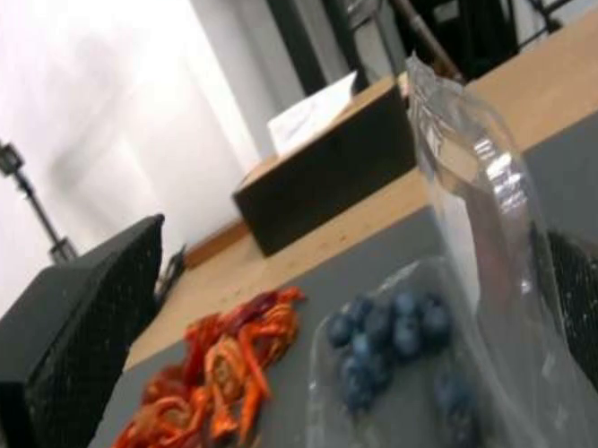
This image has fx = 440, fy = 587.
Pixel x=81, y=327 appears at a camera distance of 8 centimetres.
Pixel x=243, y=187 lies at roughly 54 centimetres from the camera.
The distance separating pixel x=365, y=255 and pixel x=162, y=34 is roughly 43 centimetres.
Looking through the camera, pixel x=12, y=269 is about 88 centimetres away.
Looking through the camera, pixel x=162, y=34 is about 65 centimetres away.
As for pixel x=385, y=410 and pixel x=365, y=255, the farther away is pixel x=365, y=255.
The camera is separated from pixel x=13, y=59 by 71 centimetres.
